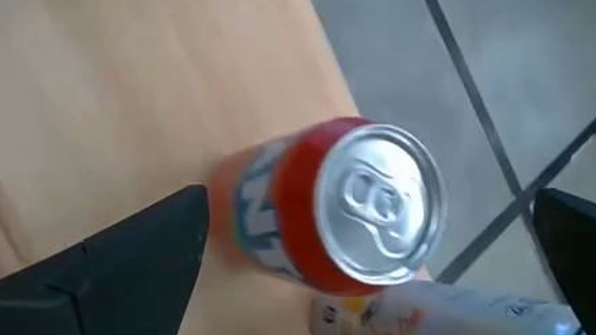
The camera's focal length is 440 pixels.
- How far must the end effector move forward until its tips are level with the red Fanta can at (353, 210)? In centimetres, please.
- About 2.8 cm
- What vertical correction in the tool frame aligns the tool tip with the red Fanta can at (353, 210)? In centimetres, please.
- Down: 1.9 cm
